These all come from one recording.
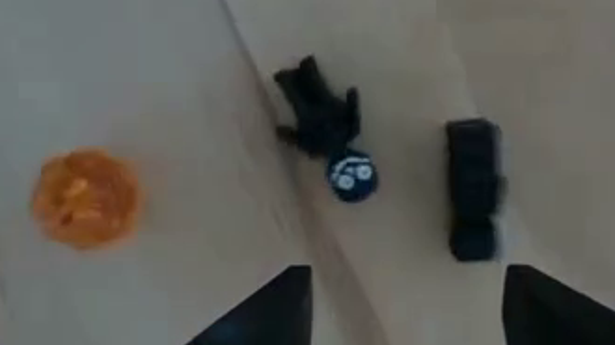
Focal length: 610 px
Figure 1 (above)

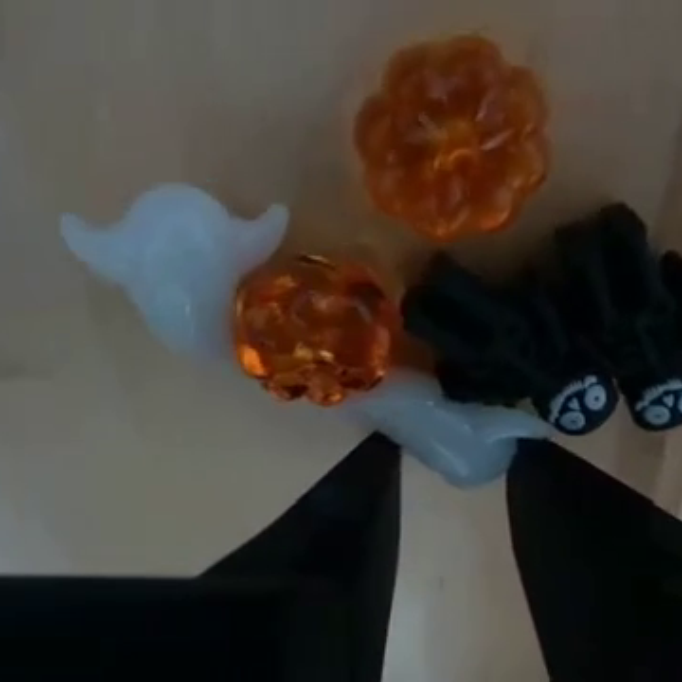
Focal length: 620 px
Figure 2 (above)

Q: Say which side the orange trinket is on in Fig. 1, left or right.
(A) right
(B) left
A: B
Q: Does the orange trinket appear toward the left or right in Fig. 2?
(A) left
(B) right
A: B
